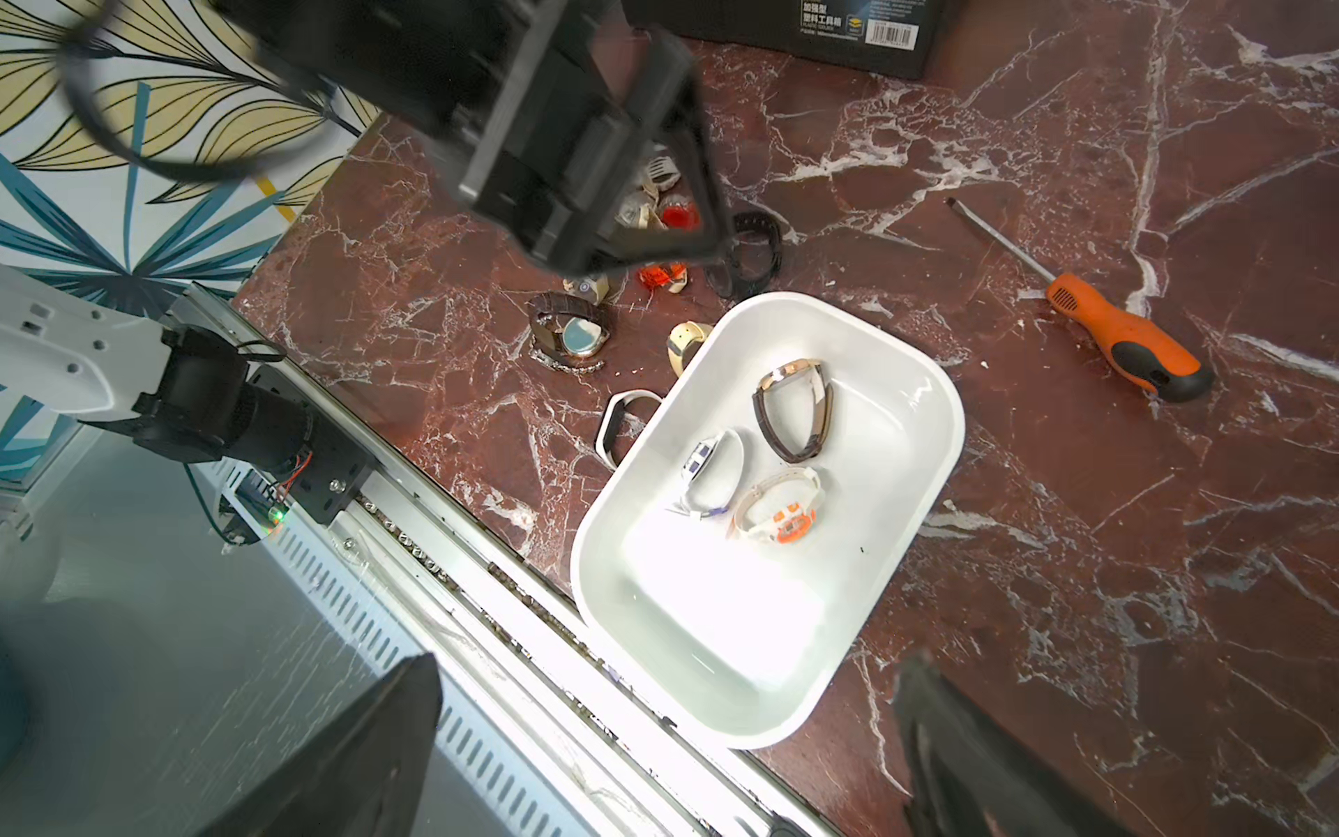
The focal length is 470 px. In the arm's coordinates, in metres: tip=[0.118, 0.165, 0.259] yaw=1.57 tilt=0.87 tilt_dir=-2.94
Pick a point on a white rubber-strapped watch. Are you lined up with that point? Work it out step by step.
White rubber-strapped watch: pixel (788, 521)
Going straight down, the gripper lands at: (741, 635)
Offset right in the image ≈ 0.036 m
Offset up in the image ≈ 0.066 m
Image right, in the arm's axes = (cos(yaw), sin(yaw)) = (cos(1.57), sin(1.57)) = (0.001, 1.000)
Image up, in the arm's axes = (-sin(yaw), cos(yaw)) = (-1.000, 0.001)
Move = offset right × image right + offset up × image up = 0.036 × (0.001, 1.000) + 0.066 × (-1.000, 0.001) = (-0.066, 0.036) m
Goal = tip + move = (0.118, 0.165) + (-0.066, 0.036) = (0.052, 0.201) m
Distance to move = √((-0.066)² + 0.036²) = 0.075 m
Lined up (within 0.02 m)? 0.075 ≥ 0.02, so no
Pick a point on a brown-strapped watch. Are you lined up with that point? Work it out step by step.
Brown-strapped watch: pixel (806, 367)
Going straight down, the gripper lands at: (741, 635)
Offset right in the image ≈ 0.057 m
Offset up in the image ≈ 0.165 m
Image right, in the arm's axes = (cos(yaw), sin(yaw)) = (cos(1.57), sin(1.57)) = (0.001, 1.000)
Image up, in the arm's axes = (-sin(yaw), cos(yaw)) = (-1.000, 0.001)
Move = offset right × image right + offset up × image up = 0.057 × (0.001, 1.000) + 0.165 × (-1.000, 0.001) = (-0.165, 0.057) m
Goal = tip + move = (0.118, 0.165) + (-0.165, 0.057) = (-0.047, 0.222) m
Distance to move = √((-0.165)² + 0.057²) = 0.175 m
Lined up (within 0.02 m)? 0.175 ≥ 0.02, so no
